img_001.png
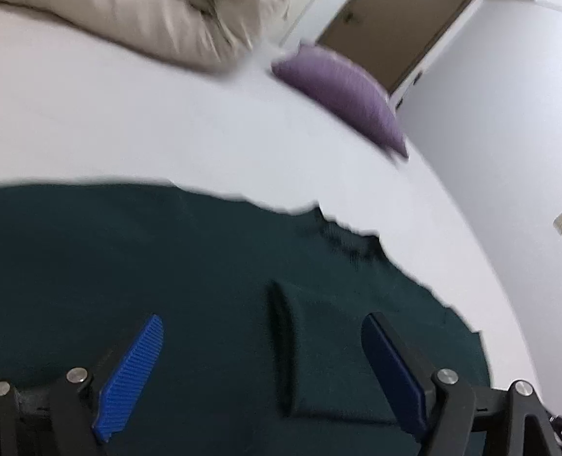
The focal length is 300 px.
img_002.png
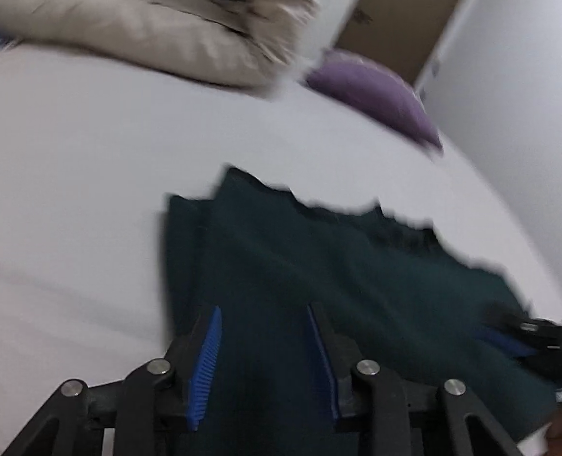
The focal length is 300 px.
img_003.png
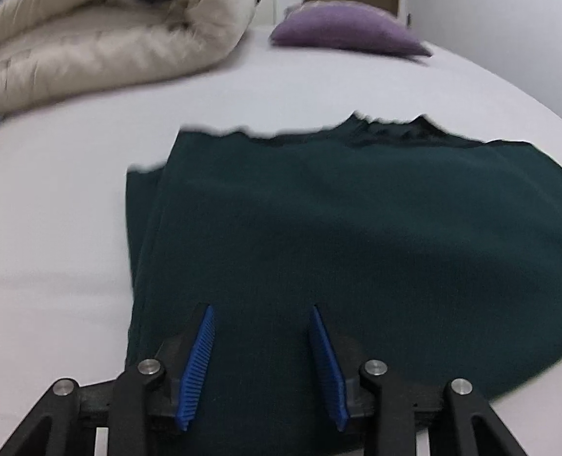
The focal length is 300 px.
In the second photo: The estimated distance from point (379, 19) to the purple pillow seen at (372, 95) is 201cm.
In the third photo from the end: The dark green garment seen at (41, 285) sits 12cm from the camera.
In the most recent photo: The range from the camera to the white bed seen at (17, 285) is 15cm.
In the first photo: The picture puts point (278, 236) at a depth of 26cm.
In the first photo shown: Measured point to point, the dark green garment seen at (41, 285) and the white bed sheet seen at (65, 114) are 19cm apart.
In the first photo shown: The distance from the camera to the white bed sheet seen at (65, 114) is 22cm.
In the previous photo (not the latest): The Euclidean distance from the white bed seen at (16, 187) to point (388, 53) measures 278cm.
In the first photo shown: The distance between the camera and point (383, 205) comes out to 48cm.
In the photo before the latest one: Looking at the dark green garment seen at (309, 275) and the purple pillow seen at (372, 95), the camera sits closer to the dark green garment.
